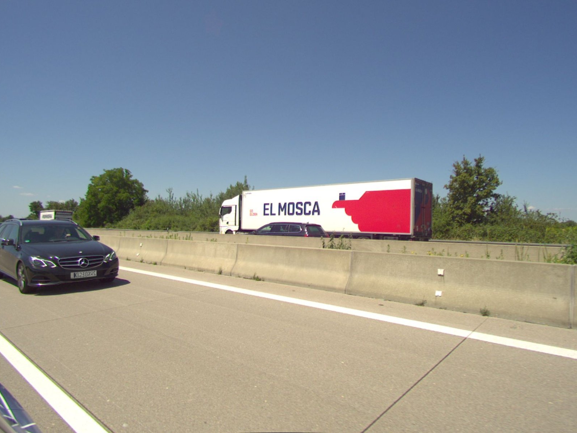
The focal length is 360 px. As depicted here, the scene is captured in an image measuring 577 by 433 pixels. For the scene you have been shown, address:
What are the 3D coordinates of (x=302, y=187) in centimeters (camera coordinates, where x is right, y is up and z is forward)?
(90, 185, 2395)

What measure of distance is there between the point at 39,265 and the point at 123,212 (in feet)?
233

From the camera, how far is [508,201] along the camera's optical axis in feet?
99.5

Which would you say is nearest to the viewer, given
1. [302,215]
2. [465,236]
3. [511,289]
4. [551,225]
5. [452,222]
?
[511,289]

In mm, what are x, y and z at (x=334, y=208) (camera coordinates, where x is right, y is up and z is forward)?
(2807, 489, 22025)

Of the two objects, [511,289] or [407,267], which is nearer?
[511,289]

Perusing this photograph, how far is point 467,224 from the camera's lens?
1949cm

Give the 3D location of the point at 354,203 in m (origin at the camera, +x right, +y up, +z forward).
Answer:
(3.86, 0.73, 21.11)

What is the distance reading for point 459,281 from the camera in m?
5.97

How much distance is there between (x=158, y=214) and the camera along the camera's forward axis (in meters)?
64.2

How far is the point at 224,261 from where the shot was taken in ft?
32.2

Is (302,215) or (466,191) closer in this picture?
(466,191)

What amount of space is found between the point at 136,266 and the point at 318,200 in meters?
13.4

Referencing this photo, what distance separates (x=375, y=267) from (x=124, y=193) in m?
78.9

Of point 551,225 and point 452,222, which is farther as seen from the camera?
point 551,225

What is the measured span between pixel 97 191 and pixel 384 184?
231ft

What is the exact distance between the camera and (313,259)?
7.87 m

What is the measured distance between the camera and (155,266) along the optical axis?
11.6 meters

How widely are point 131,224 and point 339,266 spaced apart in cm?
6439

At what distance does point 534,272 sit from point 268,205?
69.5 feet

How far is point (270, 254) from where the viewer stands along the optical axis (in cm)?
872

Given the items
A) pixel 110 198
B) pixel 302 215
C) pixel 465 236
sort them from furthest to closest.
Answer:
1. pixel 110 198
2. pixel 302 215
3. pixel 465 236

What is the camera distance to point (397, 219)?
1937 cm
